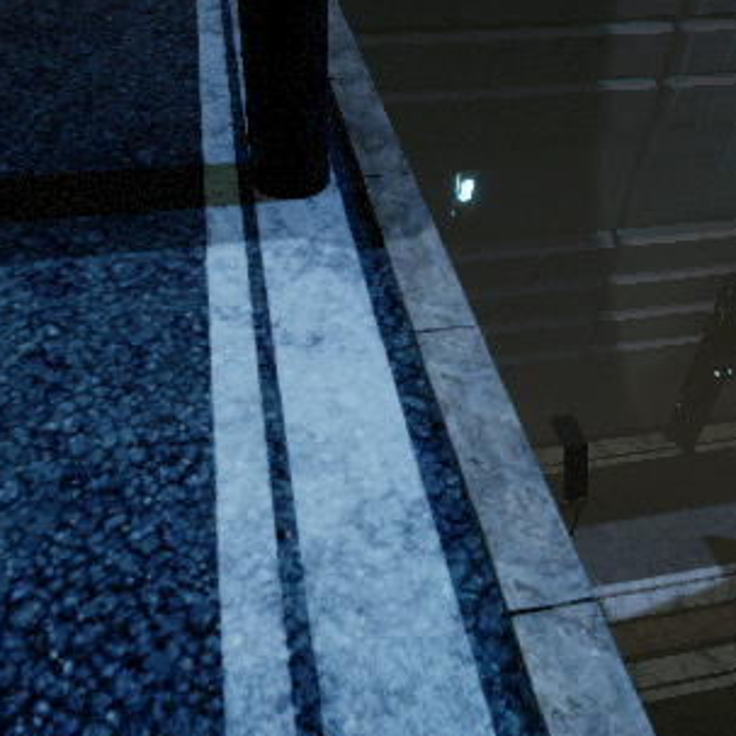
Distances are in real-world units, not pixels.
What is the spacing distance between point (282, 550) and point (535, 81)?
1075 centimetres

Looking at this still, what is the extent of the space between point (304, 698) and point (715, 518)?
55.7 feet

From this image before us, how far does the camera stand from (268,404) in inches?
117

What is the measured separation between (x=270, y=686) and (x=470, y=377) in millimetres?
1343

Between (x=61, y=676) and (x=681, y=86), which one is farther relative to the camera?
(x=681, y=86)

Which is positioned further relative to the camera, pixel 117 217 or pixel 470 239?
pixel 470 239

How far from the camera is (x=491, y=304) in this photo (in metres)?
14.8

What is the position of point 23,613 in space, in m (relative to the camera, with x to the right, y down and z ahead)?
(-1.01, 0.70, 2.39)

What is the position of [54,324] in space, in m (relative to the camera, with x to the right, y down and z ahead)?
(-1.30, -0.20, 3.26)

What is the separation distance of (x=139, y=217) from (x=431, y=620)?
245cm

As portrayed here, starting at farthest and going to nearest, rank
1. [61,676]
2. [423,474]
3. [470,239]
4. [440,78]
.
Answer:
[470,239] > [440,78] > [423,474] > [61,676]

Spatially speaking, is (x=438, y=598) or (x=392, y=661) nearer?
(x=392, y=661)

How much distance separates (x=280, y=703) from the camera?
2221 millimetres

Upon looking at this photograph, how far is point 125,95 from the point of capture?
476 cm

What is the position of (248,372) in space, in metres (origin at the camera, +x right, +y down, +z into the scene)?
(-0.46, 0.01, 3.09)

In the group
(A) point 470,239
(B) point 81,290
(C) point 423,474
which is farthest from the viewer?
(A) point 470,239

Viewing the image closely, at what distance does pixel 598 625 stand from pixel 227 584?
1.12 metres

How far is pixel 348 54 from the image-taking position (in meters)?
5.25

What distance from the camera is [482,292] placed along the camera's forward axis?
14633 mm

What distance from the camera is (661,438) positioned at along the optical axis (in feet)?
61.5

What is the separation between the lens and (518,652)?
2.33 meters

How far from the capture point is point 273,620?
238cm

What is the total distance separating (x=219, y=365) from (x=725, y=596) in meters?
15.7
